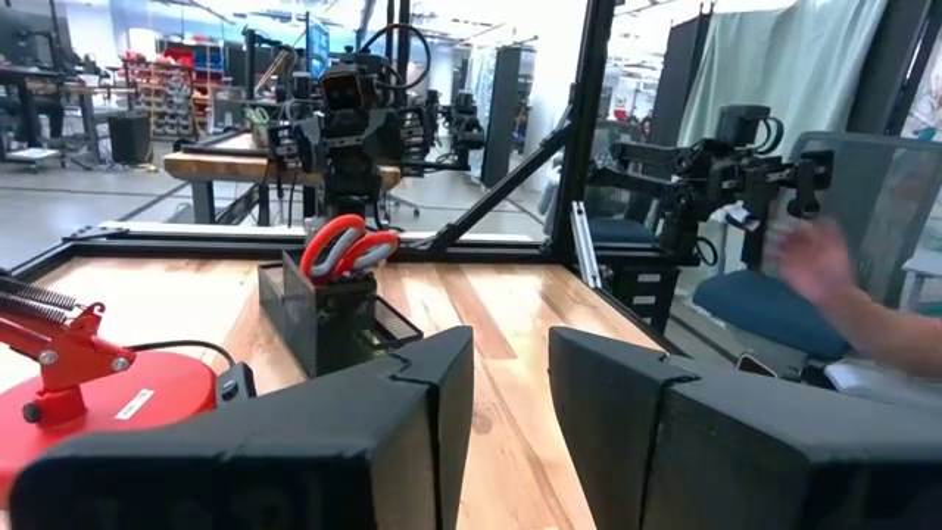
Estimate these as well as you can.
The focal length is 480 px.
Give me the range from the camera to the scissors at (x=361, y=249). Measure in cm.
39.6 cm

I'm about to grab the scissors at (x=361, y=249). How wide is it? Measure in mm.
49 mm

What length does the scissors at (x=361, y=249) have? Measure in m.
0.073 m

